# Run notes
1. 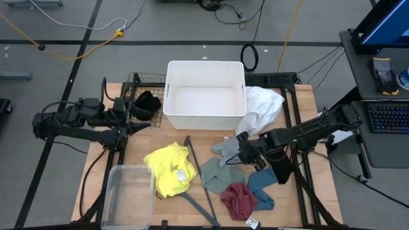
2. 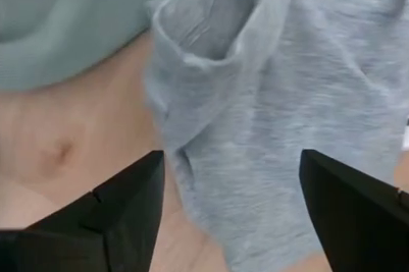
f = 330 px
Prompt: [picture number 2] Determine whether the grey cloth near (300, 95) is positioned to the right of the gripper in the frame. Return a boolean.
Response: true

